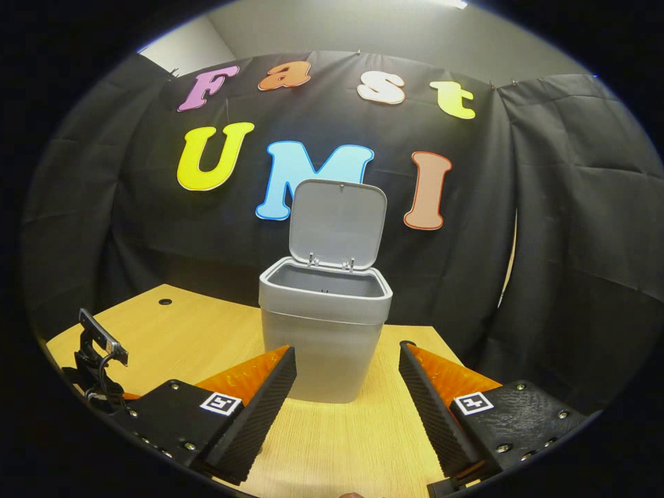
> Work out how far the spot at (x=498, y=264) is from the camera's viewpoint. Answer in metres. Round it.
0.64 metres
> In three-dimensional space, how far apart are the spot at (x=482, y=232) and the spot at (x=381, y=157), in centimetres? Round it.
48 centimetres
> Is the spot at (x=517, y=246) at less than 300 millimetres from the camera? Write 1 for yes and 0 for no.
0
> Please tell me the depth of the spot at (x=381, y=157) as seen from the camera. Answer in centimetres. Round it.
64 centimetres
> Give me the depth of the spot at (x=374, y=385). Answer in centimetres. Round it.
40 centimetres
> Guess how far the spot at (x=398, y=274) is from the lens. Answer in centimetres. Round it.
73 centimetres
